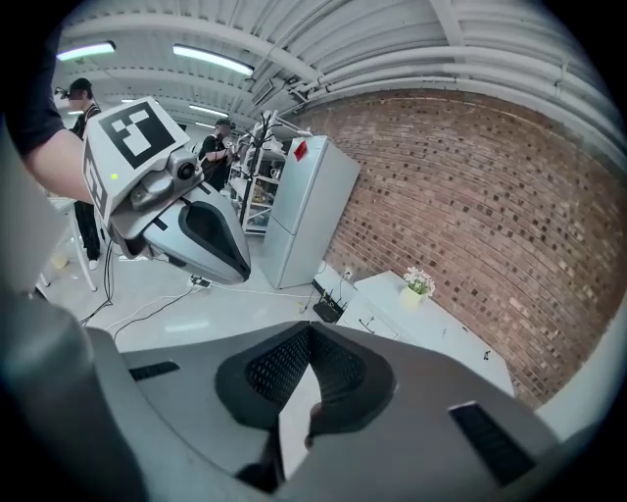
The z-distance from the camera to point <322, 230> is 153 centimetres.
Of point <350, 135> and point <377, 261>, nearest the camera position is point <377, 261>.
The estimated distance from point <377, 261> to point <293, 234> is 82 centimetres.
